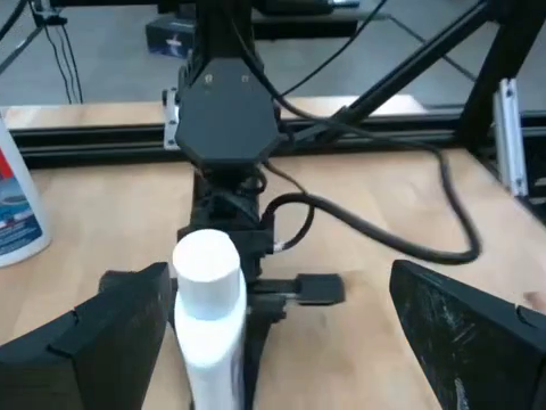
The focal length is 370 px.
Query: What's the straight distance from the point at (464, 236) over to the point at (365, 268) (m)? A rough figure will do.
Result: The distance is about 0.13 metres.
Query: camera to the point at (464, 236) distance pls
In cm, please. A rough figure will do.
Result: Looks like 43 centimetres.
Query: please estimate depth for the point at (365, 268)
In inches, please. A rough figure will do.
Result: The camera is 15 inches from the point at (365, 268).
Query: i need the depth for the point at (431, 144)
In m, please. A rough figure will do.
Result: Roughly 0.56 metres from the viewpoint.
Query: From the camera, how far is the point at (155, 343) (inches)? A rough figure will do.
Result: About 4 inches.
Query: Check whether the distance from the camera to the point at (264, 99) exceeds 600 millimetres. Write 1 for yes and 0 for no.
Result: 0
